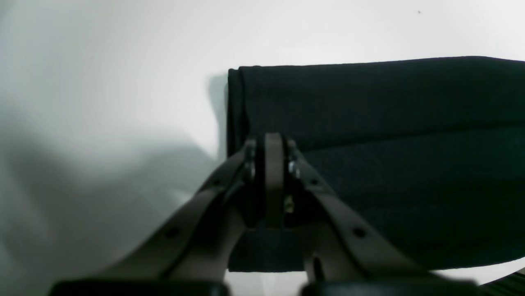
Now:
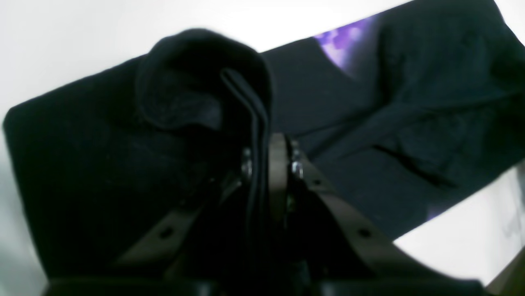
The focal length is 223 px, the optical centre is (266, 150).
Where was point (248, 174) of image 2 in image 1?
on the gripper
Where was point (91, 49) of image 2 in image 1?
out of view
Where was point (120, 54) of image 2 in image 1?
out of view
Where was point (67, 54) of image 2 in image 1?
out of view
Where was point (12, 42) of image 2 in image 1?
out of view
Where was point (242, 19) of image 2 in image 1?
out of view
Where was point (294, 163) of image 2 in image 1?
on the gripper
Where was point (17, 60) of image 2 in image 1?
out of view
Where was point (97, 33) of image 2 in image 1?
out of view
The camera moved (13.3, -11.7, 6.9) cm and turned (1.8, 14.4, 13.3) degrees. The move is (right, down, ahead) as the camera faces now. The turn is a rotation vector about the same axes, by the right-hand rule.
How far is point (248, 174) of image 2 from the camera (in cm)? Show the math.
In image 1: it moves with the camera, so can't triangulate
Depth ≈ 9.4 cm
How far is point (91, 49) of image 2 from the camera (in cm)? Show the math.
In image 1: out of view, so can't triangulate
Depth ≈ 15.6 cm
